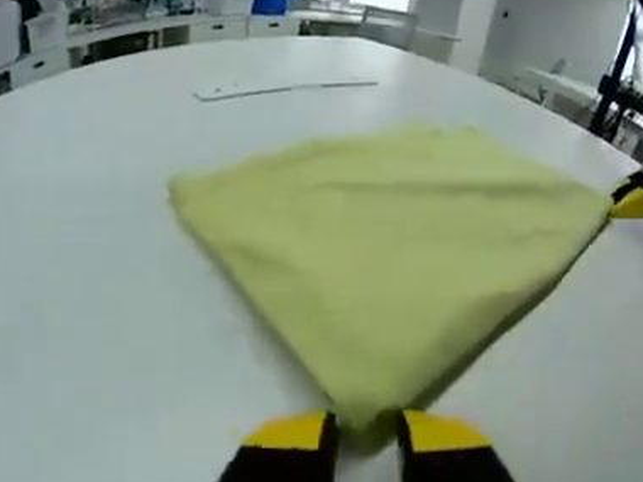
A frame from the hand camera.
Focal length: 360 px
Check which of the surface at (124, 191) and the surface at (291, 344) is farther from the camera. surface at (124, 191)
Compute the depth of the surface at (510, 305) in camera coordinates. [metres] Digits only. 0.17
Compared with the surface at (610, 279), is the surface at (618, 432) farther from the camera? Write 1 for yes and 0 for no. 0
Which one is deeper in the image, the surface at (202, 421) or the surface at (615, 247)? surface at (615, 247)
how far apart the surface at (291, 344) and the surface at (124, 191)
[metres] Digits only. 0.19
